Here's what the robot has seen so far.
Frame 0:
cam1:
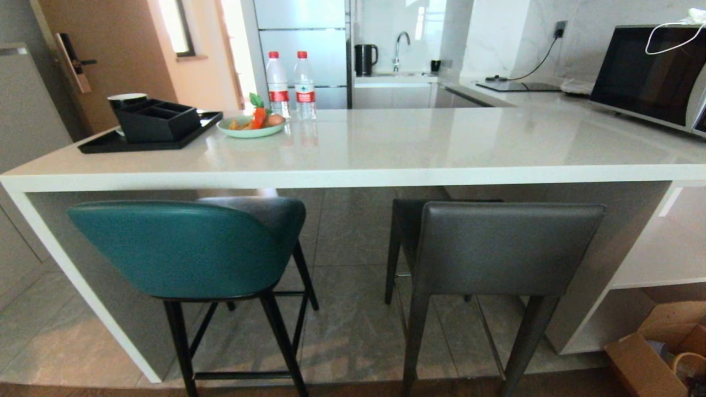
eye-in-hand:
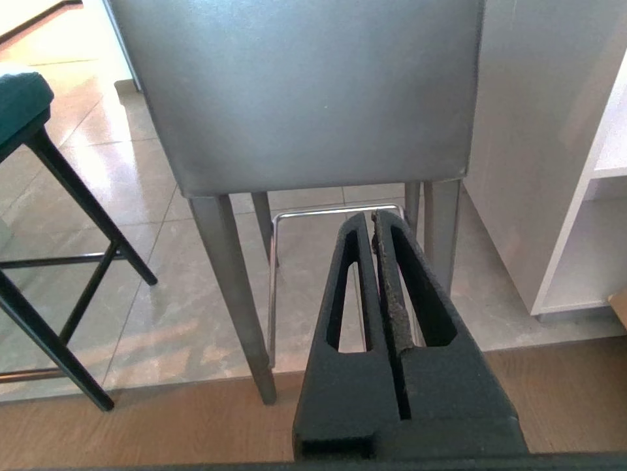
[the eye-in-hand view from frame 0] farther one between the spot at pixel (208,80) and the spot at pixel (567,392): the spot at pixel (567,392)
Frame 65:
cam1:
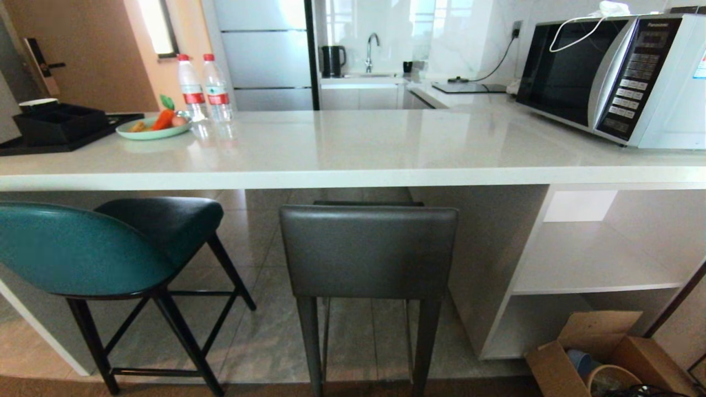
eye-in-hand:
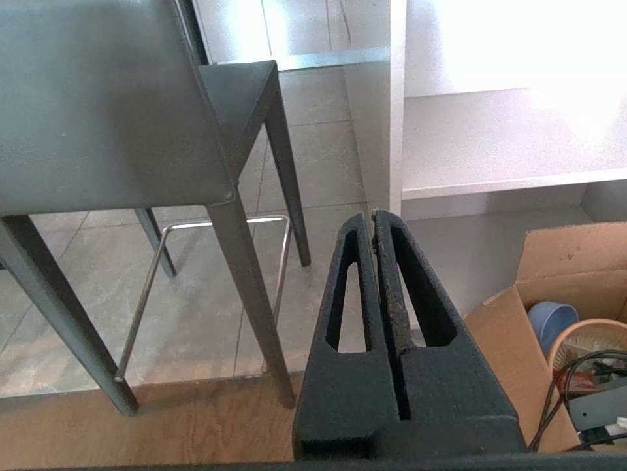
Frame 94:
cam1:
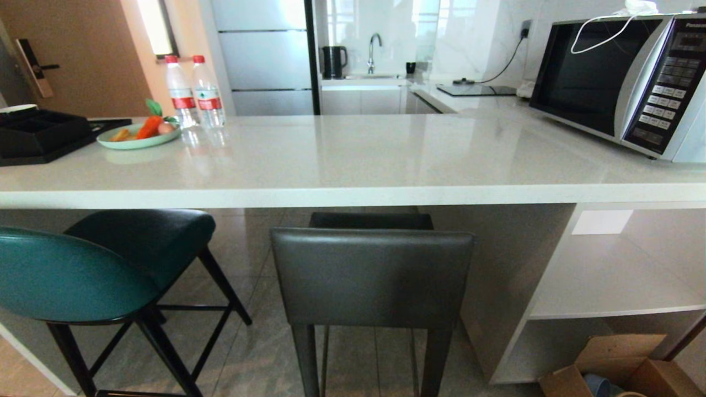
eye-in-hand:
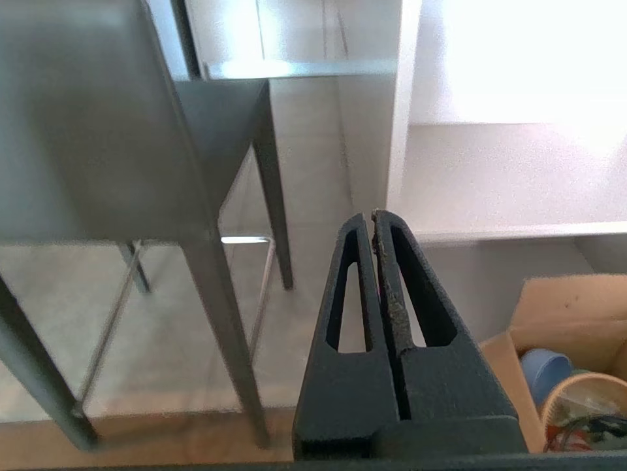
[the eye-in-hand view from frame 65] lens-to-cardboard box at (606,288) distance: 78 cm
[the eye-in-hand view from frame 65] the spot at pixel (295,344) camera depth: 101 cm
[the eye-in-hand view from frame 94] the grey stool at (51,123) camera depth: 40 cm
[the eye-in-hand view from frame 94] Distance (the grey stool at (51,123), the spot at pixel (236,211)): 102 cm
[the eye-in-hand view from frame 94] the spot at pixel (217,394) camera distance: 92 cm
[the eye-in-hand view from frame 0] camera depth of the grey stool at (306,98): 47 cm
